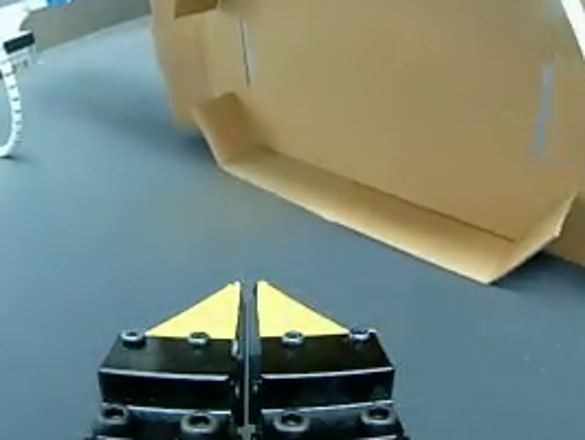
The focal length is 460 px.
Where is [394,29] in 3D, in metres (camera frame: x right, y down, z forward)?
(0.051, -0.089, 0.206)

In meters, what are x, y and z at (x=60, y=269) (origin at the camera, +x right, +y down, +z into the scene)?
(-0.123, 0.031, 0.228)

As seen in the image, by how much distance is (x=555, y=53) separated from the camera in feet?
0.517

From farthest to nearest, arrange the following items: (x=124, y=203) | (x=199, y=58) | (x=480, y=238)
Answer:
(x=199, y=58)
(x=124, y=203)
(x=480, y=238)

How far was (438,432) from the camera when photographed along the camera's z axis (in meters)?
0.141

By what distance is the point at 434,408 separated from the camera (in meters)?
0.150

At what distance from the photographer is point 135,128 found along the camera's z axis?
384 millimetres

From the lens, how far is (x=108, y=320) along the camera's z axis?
198 mm

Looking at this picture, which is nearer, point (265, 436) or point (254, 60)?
point (265, 436)

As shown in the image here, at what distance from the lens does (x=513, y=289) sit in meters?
0.190

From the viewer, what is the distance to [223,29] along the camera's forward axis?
11.34 inches

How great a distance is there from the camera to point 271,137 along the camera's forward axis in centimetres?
31.5

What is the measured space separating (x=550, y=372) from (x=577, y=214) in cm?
7.5

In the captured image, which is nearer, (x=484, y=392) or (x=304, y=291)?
(x=484, y=392)

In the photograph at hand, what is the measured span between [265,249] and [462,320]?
103mm

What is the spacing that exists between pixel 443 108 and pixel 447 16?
45 millimetres

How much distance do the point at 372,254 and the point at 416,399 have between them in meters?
0.085

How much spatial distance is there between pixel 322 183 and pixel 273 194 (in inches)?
1.19

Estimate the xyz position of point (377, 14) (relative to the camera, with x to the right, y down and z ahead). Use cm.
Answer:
(4.3, -9.8, 20.8)

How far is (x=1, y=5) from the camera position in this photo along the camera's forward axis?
88.76 inches

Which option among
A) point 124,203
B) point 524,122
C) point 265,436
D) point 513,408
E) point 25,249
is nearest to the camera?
point 265,436

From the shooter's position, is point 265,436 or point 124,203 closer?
point 265,436

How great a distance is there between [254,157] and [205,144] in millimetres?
49
